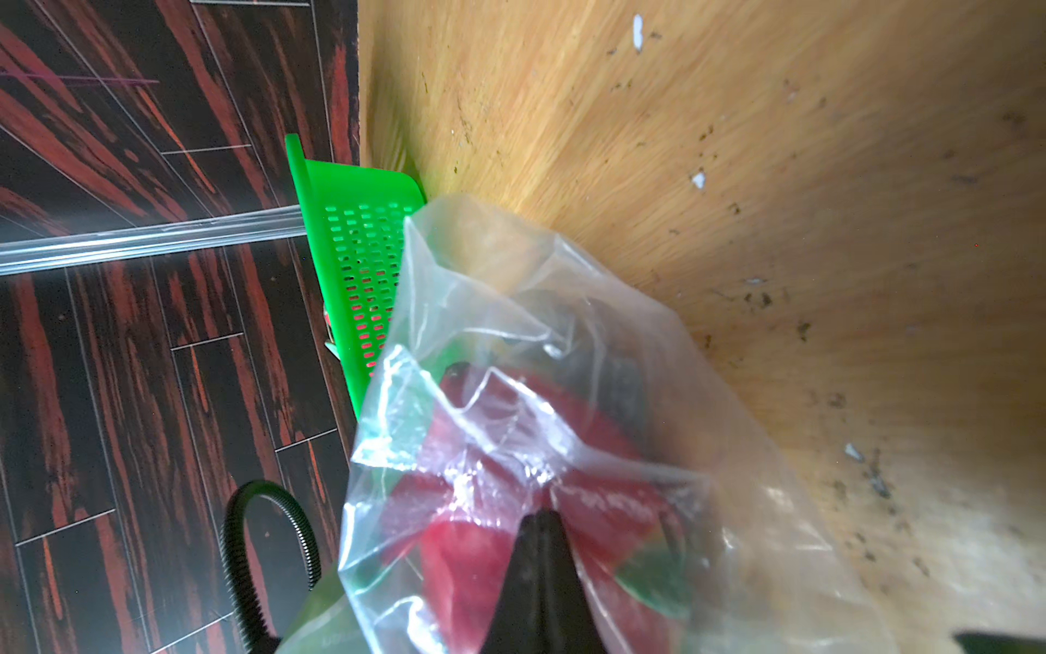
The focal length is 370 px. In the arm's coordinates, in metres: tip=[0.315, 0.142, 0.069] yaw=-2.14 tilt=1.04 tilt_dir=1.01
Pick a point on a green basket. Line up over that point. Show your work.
Green basket: at (357, 203)
Where the gripper would land: (563, 514)
Error right in the picture: about -0.276 m
Error up in the picture: about 0.037 m
Picture right, in the arm's axes = (cos(yaw), sin(yaw)) = (cos(-2.14), sin(-2.14)) = (-0.539, -0.842)
Picture up, in the arm's axes = (-sin(yaw), cos(yaw)) = (0.842, -0.539)
Move = error right * picture right + error up * picture up = -0.276 * (-0.539, -0.842) + 0.037 * (0.842, -0.539) = (0.180, 0.212) m
Goal = tip + move = (0.315, 0.142) + (0.180, 0.212) = (0.495, 0.354) m
Length of the move = sqrt(0.180^2 + 0.212^2) = 0.278 m
Lined up already (within 0.02 m)? 0.278 >= 0.02, so no
